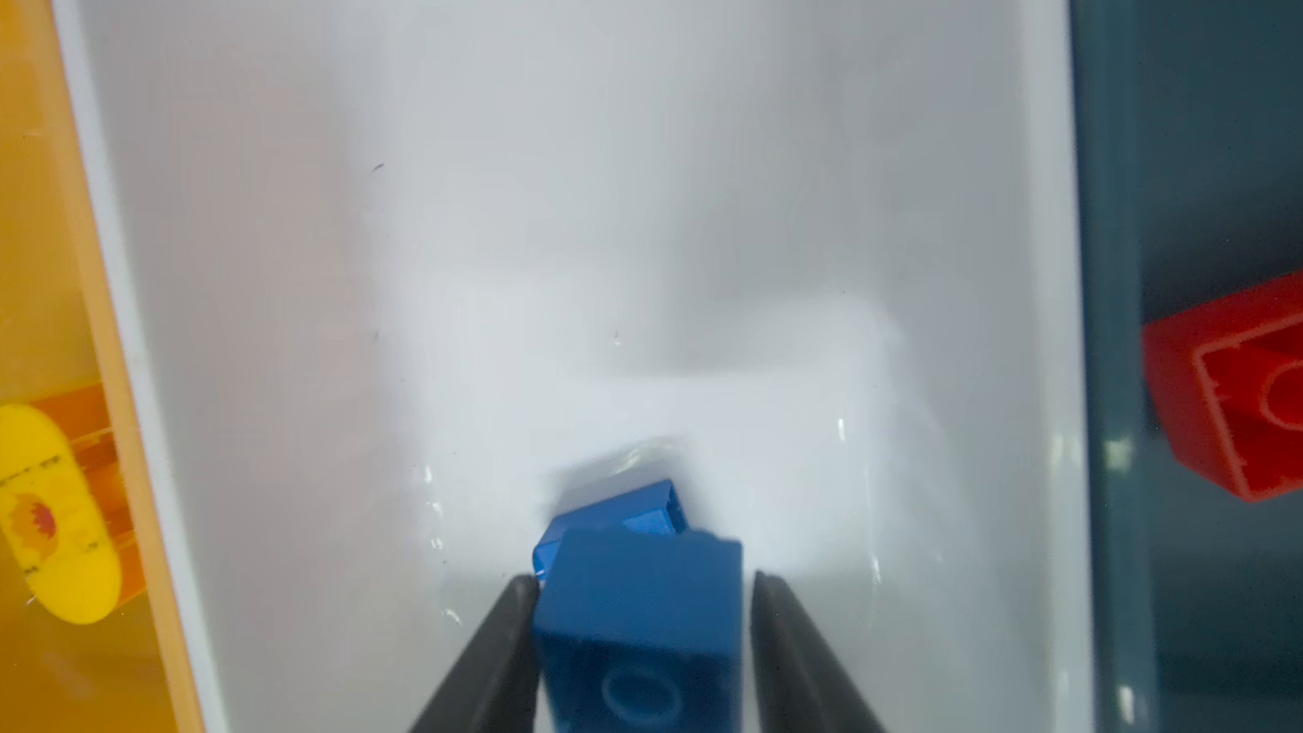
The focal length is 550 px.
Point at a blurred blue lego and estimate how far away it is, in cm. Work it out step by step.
Position in the image: (641, 643)
Edge pixels: (538, 652), (739, 653)
Apparent span = sqrt((739 - 538)**2 + (653 - 652)**2) = 201 px
Real span ~ 2.9 cm
Distance = focal length * real span / apparent span = 550 * 2.9 / 201 = 7.9 cm
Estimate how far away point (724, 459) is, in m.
0.15
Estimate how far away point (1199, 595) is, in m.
0.13
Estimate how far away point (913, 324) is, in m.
0.13
